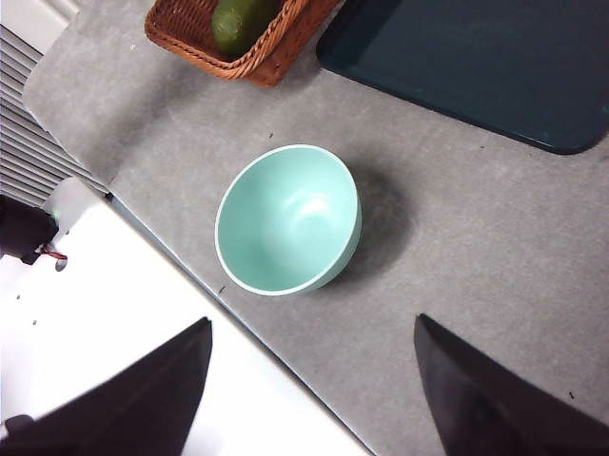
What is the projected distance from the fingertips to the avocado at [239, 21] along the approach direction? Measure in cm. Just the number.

37.2

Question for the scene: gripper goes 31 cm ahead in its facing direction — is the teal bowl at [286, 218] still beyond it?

No

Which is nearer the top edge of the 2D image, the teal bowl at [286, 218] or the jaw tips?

The teal bowl at [286, 218]

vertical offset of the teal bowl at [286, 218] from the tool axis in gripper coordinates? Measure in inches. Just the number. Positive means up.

-2.3

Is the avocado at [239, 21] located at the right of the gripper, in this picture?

No

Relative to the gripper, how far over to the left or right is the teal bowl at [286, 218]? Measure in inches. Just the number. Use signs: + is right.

-0.9

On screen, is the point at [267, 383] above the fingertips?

No

